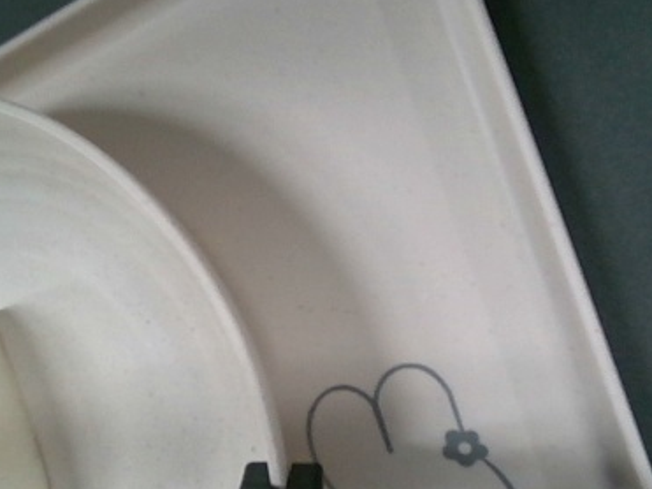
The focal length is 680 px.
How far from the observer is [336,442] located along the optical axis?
0.571 feet

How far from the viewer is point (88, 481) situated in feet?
0.583

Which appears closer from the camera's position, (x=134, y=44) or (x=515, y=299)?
(x=515, y=299)

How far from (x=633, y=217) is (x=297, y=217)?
79 millimetres

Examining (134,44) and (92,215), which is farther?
(134,44)

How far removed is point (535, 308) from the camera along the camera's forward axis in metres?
0.156

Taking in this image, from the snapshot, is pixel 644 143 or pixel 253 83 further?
pixel 253 83

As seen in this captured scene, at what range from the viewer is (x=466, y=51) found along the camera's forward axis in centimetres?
16.0

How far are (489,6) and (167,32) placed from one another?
3.36 inches

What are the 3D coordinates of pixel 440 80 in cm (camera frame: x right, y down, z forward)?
(2.7, -3.9, 16.3)

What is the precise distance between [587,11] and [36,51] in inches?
5.85

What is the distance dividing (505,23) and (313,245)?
7.0 centimetres

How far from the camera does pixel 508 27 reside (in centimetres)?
16.0

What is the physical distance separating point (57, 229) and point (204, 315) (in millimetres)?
44

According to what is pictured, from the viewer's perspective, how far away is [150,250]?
162 mm

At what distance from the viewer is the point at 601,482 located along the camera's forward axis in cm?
15.2

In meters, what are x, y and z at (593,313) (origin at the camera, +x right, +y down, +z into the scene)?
(0.059, 0.015, 0.151)

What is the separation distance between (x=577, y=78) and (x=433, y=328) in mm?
66

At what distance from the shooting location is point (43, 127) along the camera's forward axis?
0.161 m

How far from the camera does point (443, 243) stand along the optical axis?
0.163 metres

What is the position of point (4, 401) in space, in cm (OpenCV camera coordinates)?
(-8.4, 4.1, 17.3)
